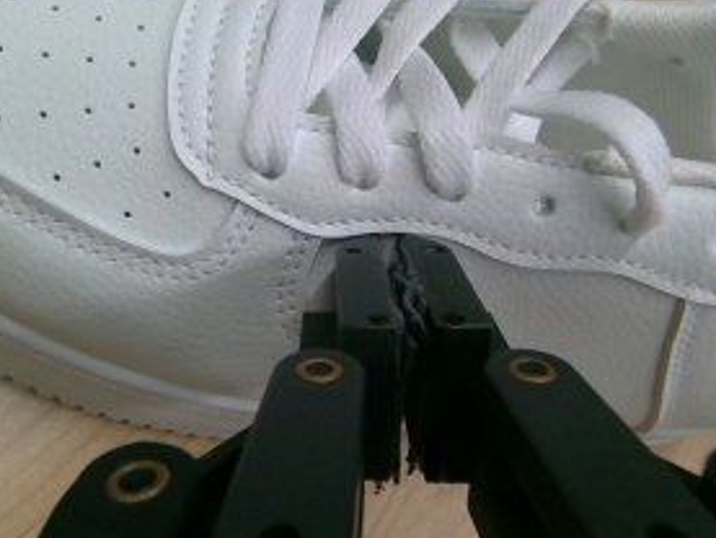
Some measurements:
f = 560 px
Q1. Depth estimate for the surface at (608, 272), please. Use cm. Digits only.
A1. 11.6

Q2. I'd like the distance from the camera to the surface at (9, 221). Use cm. Digits only.
A2. 9.4

Q3. Now find how far the surface at (399, 283) is from the surface at (608, 272). Use cm. Digits only.
A3. 4.8

Q4. Find the depth of the surface at (158, 195). Use cm. Digits only.
A4. 10.1

Q5. Find the depth of the surface at (277, 14). Use cm. Digits only.
A5. 10.9

Q6. Range to the surface at (678, 21), in cm? Digits only.
A6. 11.6

